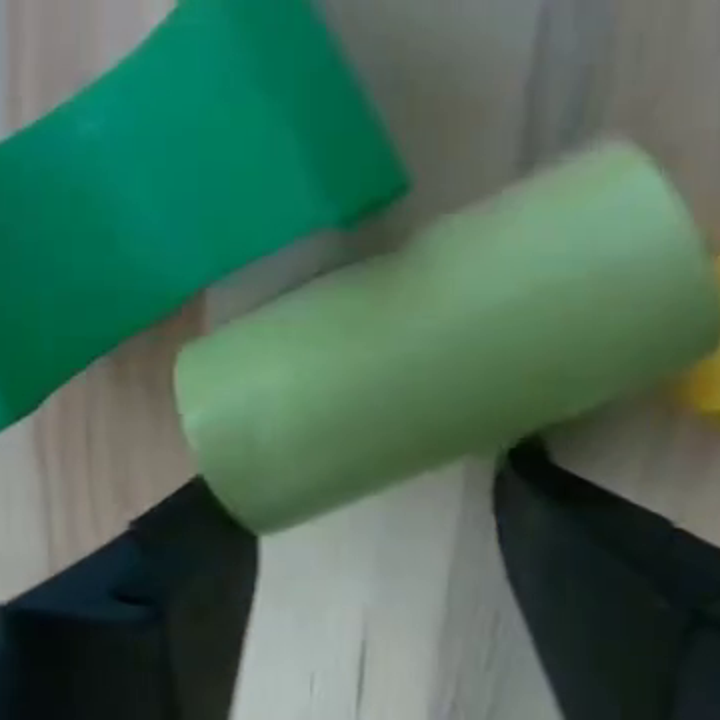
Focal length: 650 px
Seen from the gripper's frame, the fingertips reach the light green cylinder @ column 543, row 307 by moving 1.6cm right, 3.6cm up and 2.5cm back.
